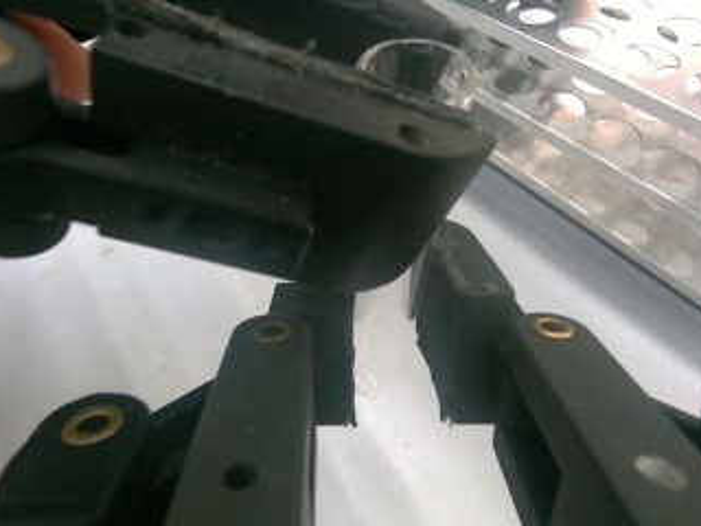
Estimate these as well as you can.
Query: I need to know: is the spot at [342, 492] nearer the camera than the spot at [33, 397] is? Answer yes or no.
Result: Yes
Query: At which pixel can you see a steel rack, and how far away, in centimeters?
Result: [656, 143], 16.8 cm
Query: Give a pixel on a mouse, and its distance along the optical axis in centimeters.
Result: There isn't a mouse in this view.
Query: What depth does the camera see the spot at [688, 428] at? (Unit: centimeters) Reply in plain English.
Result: The spot at [688, 428] is at a depth of 6.4 cm.
